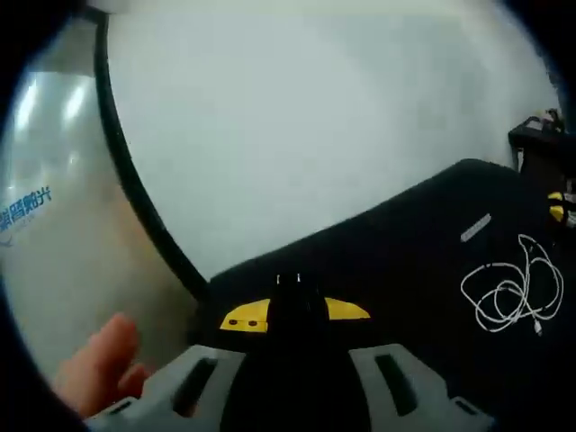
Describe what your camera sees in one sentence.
A fisheye view shows a black surface with a coiled white cable and a small pale strip on it, a white wall behind, a glossy panel with blue lettering and a blurry hand on the left, and a gripper with yellow parts at the bottom.
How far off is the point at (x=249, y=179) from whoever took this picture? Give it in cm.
53.4 cm.
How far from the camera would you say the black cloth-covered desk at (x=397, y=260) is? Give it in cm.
35.1 cm.
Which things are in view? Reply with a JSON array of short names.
["black surface", "white cable", "small pale strip", "white wall", "glossy panel with blue lettering", "hand", "gripper with yellow parts", "dark box-like object"]
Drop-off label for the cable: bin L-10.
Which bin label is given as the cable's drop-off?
Bin L-10
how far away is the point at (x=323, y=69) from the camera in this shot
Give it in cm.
42.5 cm.
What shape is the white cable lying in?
It lies in loose, overlapping loops.
